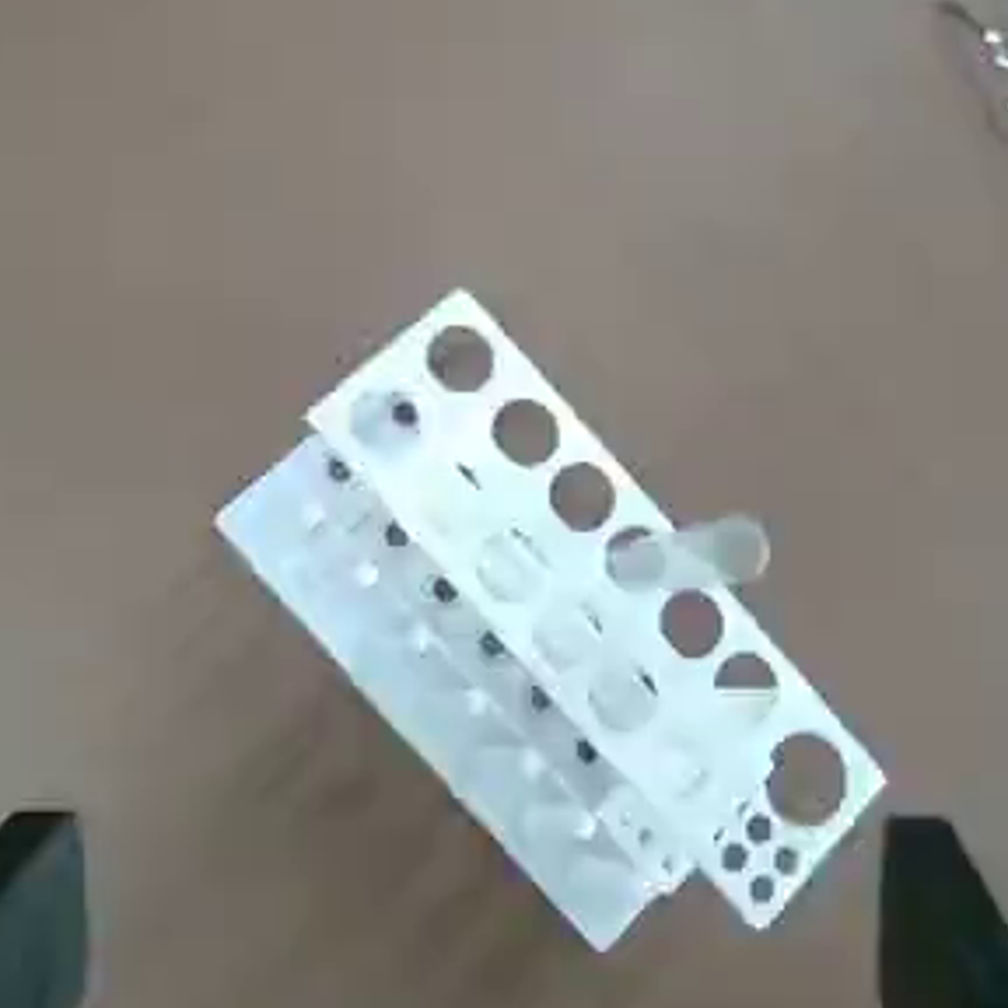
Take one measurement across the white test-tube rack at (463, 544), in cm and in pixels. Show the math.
Physical size ~ 22.0 cm
Opposite edges: (350, 379), (804, 878)
Size in the image = sqrt((804 - 350)**2 + (878 - 379)**2) = 675 px
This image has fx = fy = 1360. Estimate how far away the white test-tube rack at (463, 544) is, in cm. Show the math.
Depth = focal length * physical size / size in the image = 1360 * 22.0 / 675 = 44.3 cm
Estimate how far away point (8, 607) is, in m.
0.477
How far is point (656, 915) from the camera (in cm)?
52.1
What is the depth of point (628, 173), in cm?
59.1
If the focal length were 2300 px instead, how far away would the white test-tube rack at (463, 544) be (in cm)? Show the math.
Depth = focal length * physical size / size in the image = 2300 * 22.0 / 675 = 75.0 cm
